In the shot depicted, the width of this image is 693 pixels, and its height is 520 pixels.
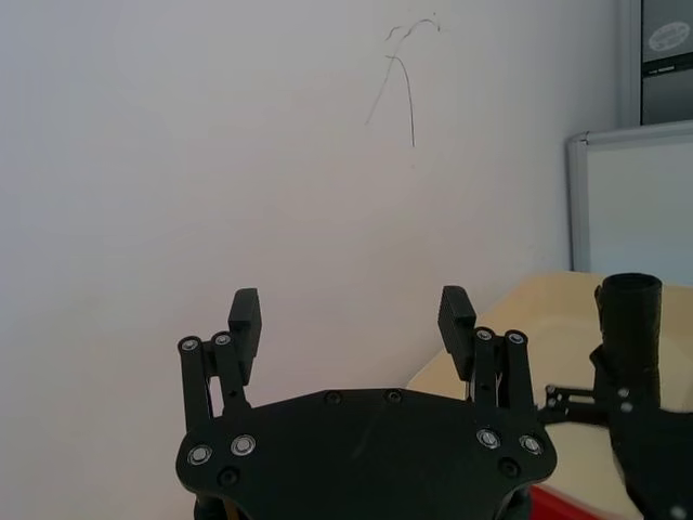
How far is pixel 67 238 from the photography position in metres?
0.279

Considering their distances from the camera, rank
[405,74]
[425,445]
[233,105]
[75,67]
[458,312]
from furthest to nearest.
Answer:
[405,74], [233,105], [75,67], [458,312], [425,445]

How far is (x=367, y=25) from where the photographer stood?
43.6 centimetres

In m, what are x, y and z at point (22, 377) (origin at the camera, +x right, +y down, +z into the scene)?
(-0.203, 0.073, 0.265)

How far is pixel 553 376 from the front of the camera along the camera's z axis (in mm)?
574

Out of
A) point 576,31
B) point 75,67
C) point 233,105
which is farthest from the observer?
point 576,31

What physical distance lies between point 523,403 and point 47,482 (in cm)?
30.6

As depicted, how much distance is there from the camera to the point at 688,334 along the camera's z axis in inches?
20.38

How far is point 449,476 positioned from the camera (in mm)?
101

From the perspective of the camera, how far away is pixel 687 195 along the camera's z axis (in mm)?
716

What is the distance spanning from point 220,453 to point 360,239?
1.235 feet

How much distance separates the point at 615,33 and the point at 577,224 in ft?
1.298

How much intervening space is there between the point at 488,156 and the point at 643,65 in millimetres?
458

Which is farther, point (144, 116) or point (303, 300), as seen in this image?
point (303, 300)

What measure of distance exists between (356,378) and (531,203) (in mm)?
466

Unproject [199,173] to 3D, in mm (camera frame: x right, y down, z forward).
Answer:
(-114, -69, 335)

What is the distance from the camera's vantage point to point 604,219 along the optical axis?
2.676 feet

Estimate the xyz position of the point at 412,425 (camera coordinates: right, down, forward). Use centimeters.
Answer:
(1.8, 4.4, 11.5)

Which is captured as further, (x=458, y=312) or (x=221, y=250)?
(x=221, y=250)

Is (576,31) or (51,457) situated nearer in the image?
(51,457)

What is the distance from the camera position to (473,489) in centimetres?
9.8

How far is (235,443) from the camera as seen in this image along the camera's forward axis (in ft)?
0.365

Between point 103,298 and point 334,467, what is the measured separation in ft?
0.841
